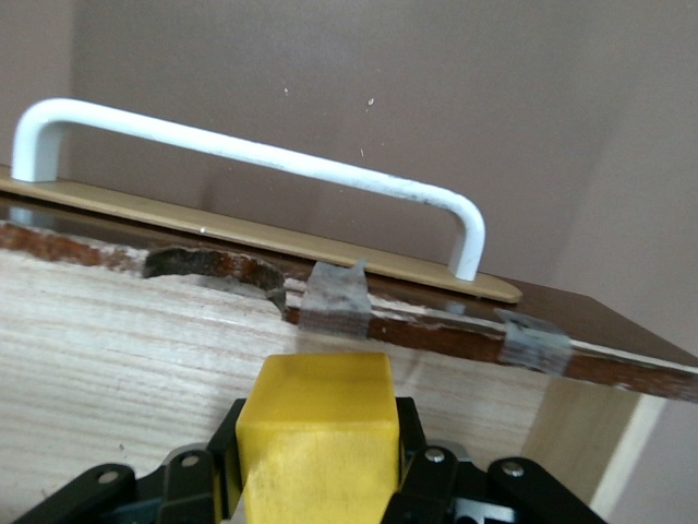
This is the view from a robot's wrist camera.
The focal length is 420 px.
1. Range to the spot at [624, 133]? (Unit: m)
0.288 m
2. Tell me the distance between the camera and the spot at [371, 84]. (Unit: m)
0.273 m
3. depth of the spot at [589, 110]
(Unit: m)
0.282 m
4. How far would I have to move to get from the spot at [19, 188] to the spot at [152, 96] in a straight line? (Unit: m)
0.164 m
